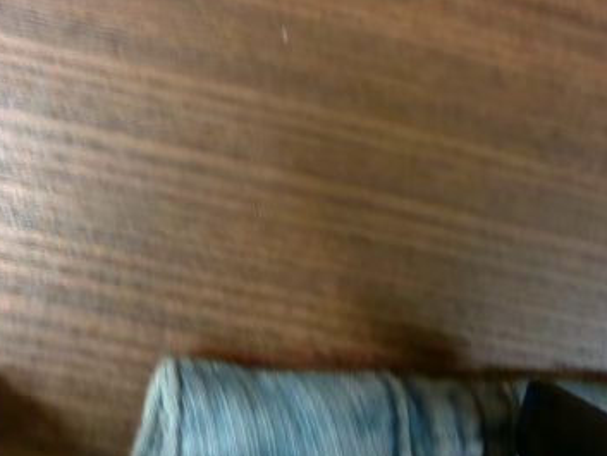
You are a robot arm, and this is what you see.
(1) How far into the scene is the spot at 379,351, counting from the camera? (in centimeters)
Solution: It's roughly 10.8 cm from the lens.
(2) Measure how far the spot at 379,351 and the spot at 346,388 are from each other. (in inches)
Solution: Roughly 0.4 in.
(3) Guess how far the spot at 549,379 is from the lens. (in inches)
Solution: The depth is 4.5 in.
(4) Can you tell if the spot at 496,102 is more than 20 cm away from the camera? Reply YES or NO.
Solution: NO
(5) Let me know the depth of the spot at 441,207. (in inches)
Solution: Estimated at 4.3 in.
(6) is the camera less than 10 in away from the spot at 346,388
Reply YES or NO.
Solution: YES
